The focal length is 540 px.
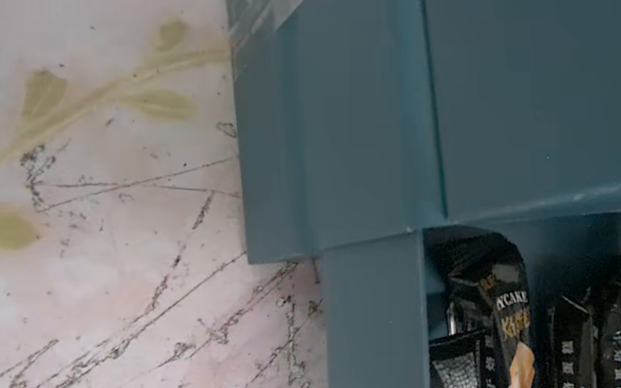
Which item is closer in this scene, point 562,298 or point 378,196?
point 378,196

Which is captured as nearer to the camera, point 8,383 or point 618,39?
point 618,39

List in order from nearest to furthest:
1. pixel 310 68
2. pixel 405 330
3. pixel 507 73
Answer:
1. pixel 507 73
2. pixel 405 330
3. pixel 310 68

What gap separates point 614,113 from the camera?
0.090 meters

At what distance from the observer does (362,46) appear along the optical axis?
16.2 cm

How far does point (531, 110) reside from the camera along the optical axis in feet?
0.353

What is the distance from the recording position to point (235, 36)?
269 millimetres

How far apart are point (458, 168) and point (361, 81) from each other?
4.6 cm

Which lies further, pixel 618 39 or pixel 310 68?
pixel 310 68

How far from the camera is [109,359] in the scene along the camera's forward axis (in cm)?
24.1

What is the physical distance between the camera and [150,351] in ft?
0.810

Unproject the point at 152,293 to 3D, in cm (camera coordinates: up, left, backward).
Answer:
(-4.0, 6.3, -25.1)

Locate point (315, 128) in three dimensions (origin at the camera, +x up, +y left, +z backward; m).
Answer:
(0.021, -0.004, -0.193)

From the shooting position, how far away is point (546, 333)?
270 mm

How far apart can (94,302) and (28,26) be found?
105 millimetres

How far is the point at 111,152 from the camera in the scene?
25.5cm

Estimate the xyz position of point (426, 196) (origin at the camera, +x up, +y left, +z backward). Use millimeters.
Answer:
(-1, -30, -136)

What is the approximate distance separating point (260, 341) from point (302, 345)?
21 millimetres

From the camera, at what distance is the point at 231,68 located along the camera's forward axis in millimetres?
280

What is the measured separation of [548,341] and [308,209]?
0.159 metres

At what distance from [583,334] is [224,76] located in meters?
0.216

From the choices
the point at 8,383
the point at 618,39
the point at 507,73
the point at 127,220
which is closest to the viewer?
the point at 618,39
